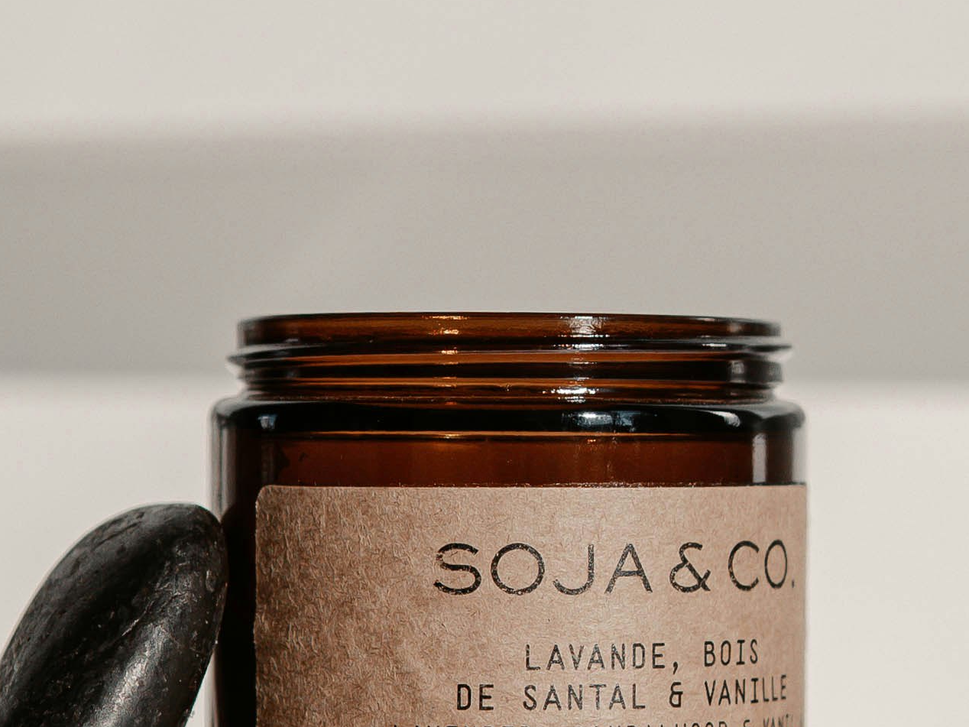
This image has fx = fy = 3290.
1. Determine the distance from the spot at pixel [200, 608] to the jar rim @ [505, 350].
0.051 m.
2. For this image, determine the depth of the spot at pixel [583, 549].
0.405 m.
3. I want to know how far the spot at pixel [111, 676] is from the camera.
0.407 m.
4. How far is the spot at pixel [111, 676] away from the spot at pixel [568, 400]?
0.066 m.
